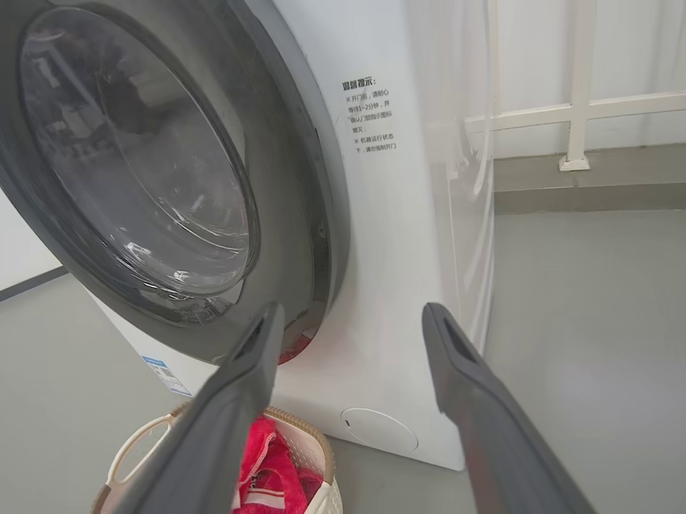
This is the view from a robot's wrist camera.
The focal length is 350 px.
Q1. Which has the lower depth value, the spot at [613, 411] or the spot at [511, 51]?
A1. the spot at [613, 411]

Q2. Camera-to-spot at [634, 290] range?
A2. around 68.9 cm

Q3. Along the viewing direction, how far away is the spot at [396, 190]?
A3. around 25.9 cm

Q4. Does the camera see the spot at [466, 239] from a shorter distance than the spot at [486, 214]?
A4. yes

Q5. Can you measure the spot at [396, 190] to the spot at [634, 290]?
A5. around 70.6 cm

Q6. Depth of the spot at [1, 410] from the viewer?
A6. around 87.5 cm

